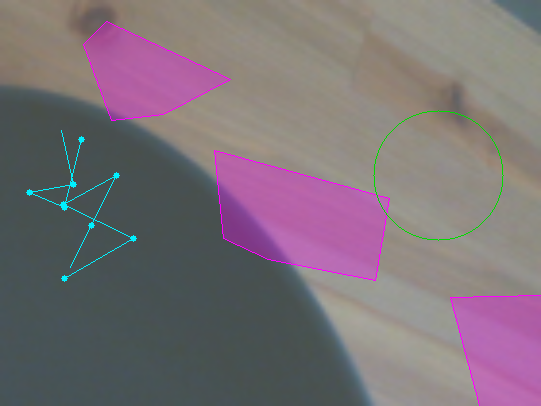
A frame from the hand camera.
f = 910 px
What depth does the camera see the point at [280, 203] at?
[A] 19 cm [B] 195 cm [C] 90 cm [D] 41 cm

[D] 41 cm

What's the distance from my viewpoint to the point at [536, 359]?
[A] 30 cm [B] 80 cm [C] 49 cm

[C] 49 cm

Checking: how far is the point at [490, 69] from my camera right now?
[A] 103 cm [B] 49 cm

[B] 49 cm

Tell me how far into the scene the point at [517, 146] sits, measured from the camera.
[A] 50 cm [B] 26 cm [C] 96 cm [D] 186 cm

[A] 50 cm

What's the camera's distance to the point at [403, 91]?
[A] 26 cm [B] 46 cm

[B] 46 cm

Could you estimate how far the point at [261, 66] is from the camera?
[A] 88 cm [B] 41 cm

[B] 41 cm

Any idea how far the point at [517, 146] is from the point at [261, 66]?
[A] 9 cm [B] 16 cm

[B] 16 cm

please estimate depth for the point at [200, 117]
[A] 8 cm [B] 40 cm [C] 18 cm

[B] 40 cm

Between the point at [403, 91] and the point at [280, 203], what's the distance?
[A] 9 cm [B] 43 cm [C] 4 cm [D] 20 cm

[A] 9 cm

